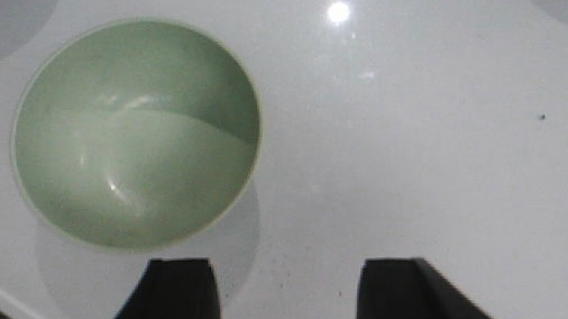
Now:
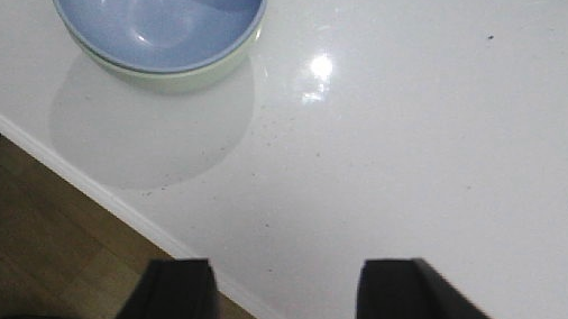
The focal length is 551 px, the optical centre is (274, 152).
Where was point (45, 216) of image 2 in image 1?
hidden
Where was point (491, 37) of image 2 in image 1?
[543, 116]
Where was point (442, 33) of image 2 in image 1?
[480, 115]
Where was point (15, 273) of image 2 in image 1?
hidden
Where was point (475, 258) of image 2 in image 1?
out of view
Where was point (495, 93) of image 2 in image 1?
[550, 193]
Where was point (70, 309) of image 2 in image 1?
out of view
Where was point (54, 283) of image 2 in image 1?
hidden
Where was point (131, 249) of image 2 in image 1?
hidden
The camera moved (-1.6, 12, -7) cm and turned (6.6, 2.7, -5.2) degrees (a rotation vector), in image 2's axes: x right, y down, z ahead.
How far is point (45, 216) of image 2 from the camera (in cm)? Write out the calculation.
Match in image 1: hidden, so can't triangulate
Estimated depth: about 113.5 cm
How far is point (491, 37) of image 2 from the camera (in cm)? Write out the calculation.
Match in image 1: (543, 116)
Lens distortion: small
With the camera's turn undone = (543, 116) rotated by (-6.6, -2.7, 5.2) degrees = (511, 202)
Shift in y = 202 - 37 = 165 px
Pixels from centre = 202 - 152 = 50 px
Depth = (focal length * move down - pixels from centre * move ahead) / shift = (551 * 12 - 50 * (-7)) / 165 = (6612 - (-350)) / 165 = 6962 / 165 = 42.2 cm
